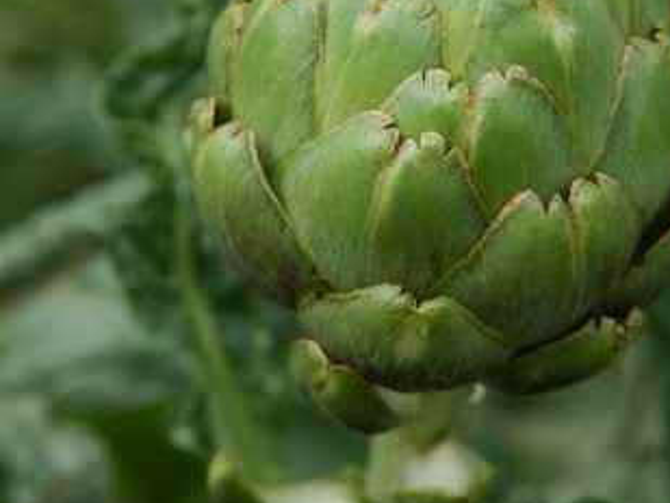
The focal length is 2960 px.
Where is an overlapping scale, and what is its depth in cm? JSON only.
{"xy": [404, 339], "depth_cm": 50.9}
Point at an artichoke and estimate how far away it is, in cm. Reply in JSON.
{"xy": [460, 133], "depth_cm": 49.3}
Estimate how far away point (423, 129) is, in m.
0.49
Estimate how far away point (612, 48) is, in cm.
50.5
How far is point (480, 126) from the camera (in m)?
0.49
